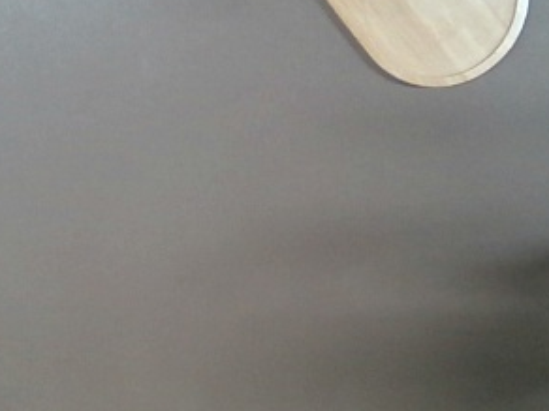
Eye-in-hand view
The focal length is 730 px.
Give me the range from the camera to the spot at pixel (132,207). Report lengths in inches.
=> Depth: 24.3 inches.
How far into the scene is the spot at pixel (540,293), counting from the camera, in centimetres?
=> It's about 66.2 centimetres away.
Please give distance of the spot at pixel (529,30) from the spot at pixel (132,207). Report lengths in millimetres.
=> Approximately 354 millimetres.
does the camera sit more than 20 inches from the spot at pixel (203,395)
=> yes
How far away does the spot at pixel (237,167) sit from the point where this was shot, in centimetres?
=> Maybe 61.6 centimetres.
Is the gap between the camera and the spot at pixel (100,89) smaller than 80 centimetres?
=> yes
